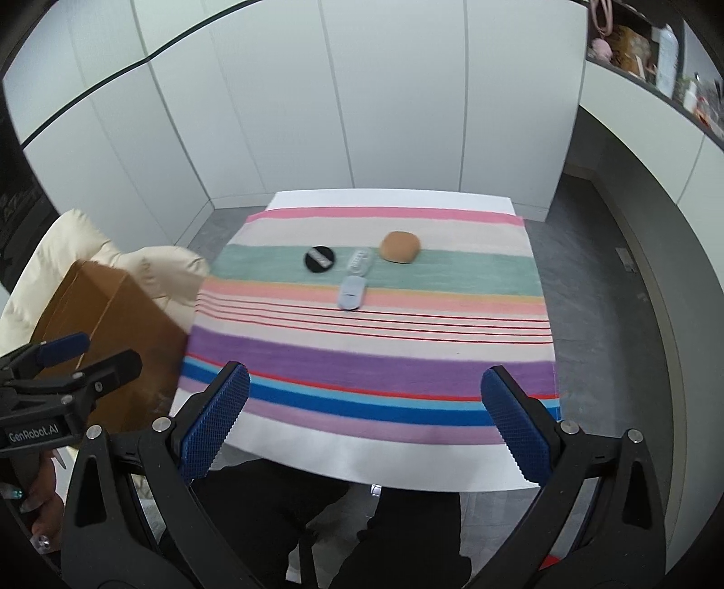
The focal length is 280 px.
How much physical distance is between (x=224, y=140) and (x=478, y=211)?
1.190 m

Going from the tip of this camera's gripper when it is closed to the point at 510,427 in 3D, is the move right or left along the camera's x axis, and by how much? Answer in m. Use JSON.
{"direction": "right", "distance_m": 0.051}

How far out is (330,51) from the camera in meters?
0.707

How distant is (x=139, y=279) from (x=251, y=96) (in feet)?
2.831

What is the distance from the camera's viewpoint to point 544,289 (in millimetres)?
885

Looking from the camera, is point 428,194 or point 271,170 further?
point 271,170

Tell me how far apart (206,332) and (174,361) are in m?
0.077

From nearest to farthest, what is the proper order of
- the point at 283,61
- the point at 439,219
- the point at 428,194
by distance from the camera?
the point at 439,219, the point at 428,194, the point at 283,61

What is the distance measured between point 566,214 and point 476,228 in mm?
1071

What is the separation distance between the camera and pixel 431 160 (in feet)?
3.310

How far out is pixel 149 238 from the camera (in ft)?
3.419

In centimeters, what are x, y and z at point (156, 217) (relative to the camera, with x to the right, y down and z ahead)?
(-100.8, -34.4, 106.6)

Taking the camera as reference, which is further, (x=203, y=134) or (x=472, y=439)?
(x=203, y=134)

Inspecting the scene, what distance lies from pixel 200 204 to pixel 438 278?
1.477 metres

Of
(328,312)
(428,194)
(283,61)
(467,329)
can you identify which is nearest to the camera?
(467,329)

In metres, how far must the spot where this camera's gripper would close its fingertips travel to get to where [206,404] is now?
0.075

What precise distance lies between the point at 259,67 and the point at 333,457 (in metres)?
1.209

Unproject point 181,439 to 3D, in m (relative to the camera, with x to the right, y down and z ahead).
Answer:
(-0.052, 0.044, 0.059)

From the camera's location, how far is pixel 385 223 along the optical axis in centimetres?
51.4

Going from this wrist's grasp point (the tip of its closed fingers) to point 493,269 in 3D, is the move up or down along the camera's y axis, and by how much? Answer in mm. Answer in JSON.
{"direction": "up", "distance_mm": 66}

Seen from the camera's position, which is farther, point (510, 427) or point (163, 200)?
point (163, 200)

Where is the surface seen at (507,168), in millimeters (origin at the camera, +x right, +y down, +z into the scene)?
(579, -476, 940)

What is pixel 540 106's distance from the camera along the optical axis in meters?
0.682

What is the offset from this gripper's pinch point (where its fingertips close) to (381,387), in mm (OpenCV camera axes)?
(23, 89, 208)

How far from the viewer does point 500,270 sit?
418mm

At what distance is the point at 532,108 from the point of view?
699 mm

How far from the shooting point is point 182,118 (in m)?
0.975
